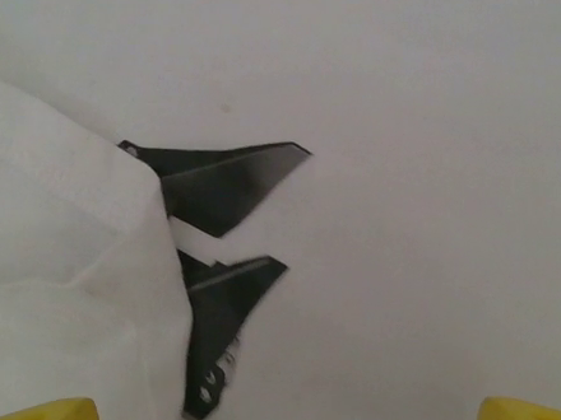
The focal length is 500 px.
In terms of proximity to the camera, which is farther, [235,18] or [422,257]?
[235,18]

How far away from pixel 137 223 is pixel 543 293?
10.7 centimetres

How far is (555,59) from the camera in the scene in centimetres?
13.1

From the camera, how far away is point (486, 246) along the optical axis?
0.414 ft

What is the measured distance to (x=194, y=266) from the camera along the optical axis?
139mm

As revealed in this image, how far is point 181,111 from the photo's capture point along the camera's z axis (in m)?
0.147

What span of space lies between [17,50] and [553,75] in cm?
15.8

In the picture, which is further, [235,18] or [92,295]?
[235,18]

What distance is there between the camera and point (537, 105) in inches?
5.11

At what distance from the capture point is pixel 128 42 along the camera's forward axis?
0.503 feet

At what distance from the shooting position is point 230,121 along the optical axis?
5.65 inches

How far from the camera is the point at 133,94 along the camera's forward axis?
150 millimetres

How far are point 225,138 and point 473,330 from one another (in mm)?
84

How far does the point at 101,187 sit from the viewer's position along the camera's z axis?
0.144 m

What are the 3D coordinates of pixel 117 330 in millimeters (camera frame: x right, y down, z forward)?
(-41, 31, 126)

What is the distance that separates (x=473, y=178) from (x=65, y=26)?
5.13 inches

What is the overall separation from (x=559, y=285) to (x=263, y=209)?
0.078 m

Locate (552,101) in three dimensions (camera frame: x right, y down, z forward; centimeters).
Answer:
(7.1, -2.8, 12.9)

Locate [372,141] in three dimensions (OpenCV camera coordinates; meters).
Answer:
(0.025, -0.018, 0.136)

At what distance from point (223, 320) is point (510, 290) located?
0.246 ft
